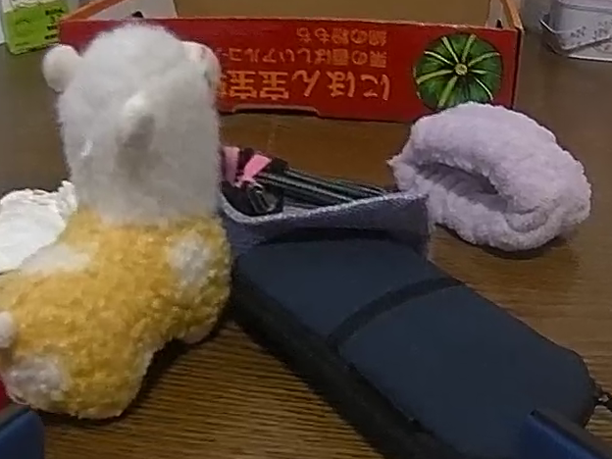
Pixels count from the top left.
If this photo were flipped top-to-bottom, on which side of centre would the woolly alpaca plush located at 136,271 be: left or right? Format: JSON
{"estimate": "left"}

Scanning this image left to right, as in English, would you reach the fluffy lilac cloth located at 496,178 before or after the centre? Format: JSON
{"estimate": "after"}

If the robot shifts sideways to the camera's right, does it go away from or toward the woolly alpaca plush? Format: JSON
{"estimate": "away from"}

If the image is split into two equal columns numbered 0 and 1 from the left, which holds the fluffy lilac cloth located at 496,178, column 0 or column 1? Format: JSON
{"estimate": "column 1"}

